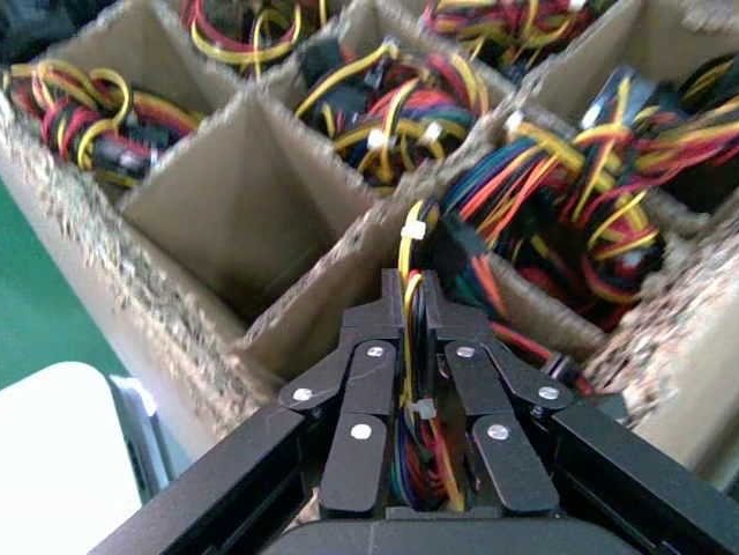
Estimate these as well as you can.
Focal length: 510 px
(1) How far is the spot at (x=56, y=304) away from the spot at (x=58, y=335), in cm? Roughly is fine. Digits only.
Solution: 8
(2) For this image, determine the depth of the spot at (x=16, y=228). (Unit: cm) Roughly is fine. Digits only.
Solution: 120
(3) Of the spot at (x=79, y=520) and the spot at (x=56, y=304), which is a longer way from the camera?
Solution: spot at (x=56, y=304)
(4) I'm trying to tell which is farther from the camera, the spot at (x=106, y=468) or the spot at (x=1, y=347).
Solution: spot at (x=1, y=347)
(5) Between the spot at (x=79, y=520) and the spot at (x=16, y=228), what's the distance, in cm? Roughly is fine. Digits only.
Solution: 73
